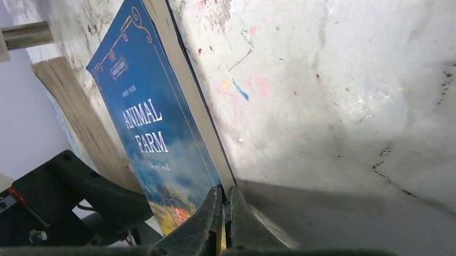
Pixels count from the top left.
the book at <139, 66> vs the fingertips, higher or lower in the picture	Higher.
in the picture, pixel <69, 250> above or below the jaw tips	Below.
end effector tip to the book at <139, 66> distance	8.0 cm.
